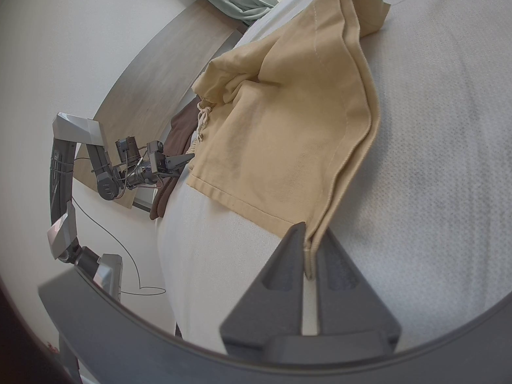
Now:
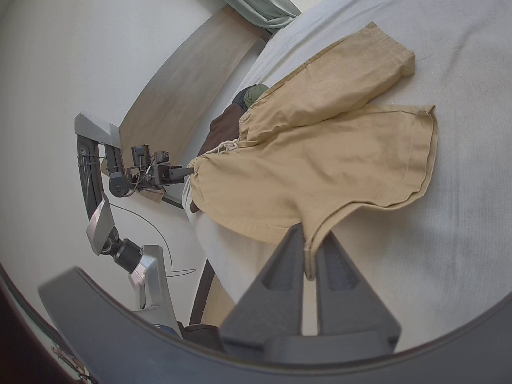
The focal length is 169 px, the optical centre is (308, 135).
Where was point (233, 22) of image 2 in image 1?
[208, 15]
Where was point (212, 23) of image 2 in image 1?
[185, 16]
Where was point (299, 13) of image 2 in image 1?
[276, 2]
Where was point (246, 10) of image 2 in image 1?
[221, 2]
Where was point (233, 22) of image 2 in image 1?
[207, 15]
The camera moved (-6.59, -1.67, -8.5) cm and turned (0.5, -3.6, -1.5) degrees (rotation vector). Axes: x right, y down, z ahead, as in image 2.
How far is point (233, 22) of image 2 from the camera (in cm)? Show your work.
Same point in image 1: (207, 15)
Lens distortion: too large to triangulate
Estimated depth ≈ 110.6 cm
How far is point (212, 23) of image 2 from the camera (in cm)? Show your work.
Same point in image 1: (185, 16)
Lens distortion: too large to triangulate
Estimated depth ≈ 99.7 cm
